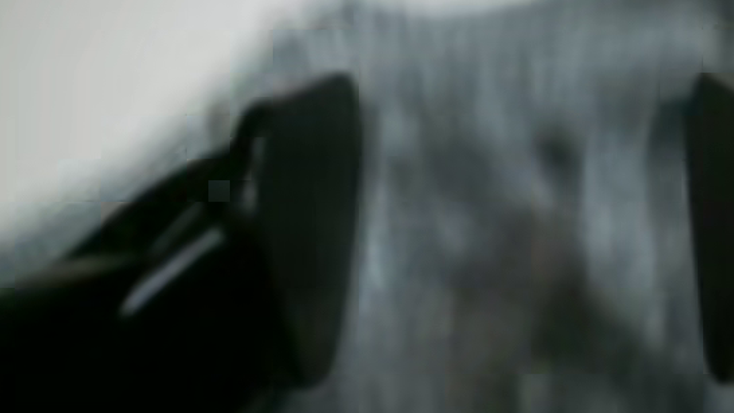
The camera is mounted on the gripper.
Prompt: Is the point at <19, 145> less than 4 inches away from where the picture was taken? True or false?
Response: false

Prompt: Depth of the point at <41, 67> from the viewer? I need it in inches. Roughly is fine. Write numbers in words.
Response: eight inches

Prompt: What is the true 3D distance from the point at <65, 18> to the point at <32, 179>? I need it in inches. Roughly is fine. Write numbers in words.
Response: two inches

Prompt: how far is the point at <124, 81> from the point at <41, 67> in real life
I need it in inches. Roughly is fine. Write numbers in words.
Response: one inch

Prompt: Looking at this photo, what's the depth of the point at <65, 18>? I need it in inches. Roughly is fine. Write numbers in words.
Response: eight inches

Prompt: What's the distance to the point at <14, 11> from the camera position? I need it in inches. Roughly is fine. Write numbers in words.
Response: nine inches

